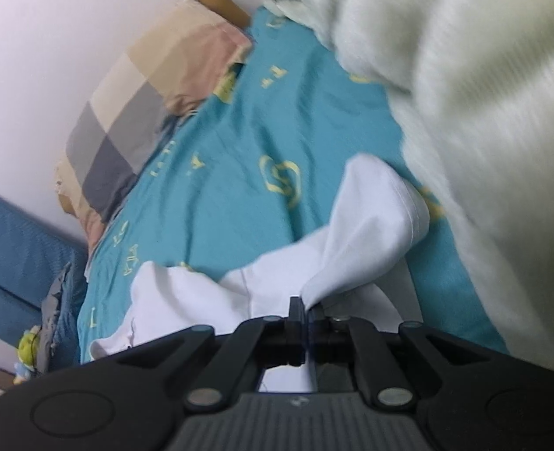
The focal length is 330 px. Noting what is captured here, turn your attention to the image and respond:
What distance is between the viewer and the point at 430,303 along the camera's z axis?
17.7 centimetres

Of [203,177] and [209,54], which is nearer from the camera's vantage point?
[203,177]

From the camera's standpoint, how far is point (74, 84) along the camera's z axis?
855 millimetres

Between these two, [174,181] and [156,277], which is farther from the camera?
[174,181]

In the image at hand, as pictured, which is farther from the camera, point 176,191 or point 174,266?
point 176,191

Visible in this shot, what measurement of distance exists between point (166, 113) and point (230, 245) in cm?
48.4

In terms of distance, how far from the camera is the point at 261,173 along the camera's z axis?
36.1cm

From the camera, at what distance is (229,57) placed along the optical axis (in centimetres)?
62.6

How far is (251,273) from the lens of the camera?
0.884 ft

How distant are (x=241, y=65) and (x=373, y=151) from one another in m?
0.451

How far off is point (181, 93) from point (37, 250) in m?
0.927

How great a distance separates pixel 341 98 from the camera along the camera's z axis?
0.319m

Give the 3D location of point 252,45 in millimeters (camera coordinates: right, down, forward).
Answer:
(-55, -361, 586)

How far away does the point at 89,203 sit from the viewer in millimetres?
771

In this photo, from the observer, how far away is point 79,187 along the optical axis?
789 mm

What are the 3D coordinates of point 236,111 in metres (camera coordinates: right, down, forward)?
(-0.069, -0.186, 0.511)

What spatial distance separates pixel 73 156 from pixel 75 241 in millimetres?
500

